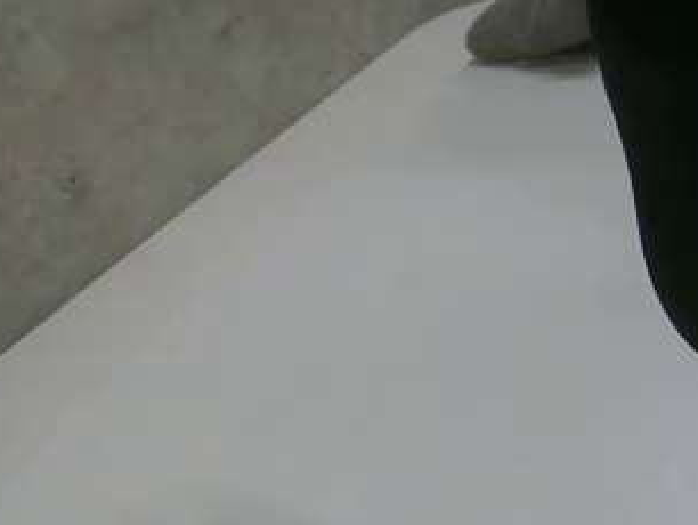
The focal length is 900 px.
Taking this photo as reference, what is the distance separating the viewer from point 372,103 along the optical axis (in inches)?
30.39

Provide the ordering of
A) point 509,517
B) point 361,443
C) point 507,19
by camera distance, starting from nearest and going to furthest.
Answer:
point 509,517
point 361,443
point 507,19

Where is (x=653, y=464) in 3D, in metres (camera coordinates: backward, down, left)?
(-0.291, 0.062, -0.093)

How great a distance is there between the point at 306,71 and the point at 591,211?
474 mm

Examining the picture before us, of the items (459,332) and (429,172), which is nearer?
(459,332)

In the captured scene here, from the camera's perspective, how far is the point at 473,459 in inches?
12.85

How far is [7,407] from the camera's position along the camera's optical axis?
561mm

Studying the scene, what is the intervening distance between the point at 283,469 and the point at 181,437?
79mm

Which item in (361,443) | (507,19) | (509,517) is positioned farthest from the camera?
(507,19)

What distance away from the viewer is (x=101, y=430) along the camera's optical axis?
468 millimetres

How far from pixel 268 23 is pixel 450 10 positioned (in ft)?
0.815

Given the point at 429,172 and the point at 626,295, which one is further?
the point at 429,172

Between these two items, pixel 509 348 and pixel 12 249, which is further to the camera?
pixel 12 249

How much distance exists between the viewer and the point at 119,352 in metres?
0.553

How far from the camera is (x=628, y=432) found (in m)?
0.307

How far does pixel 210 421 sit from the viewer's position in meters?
0.426

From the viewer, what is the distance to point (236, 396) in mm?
436

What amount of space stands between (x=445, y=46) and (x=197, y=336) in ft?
1.378

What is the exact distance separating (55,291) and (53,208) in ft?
0.217

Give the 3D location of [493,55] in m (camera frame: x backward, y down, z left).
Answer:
(-0.712, -0.159, -0.109)

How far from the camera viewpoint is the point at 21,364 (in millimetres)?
621

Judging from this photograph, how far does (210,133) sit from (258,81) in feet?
0.241

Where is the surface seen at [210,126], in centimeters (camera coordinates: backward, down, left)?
(-79.1, -12.1, 12.4)
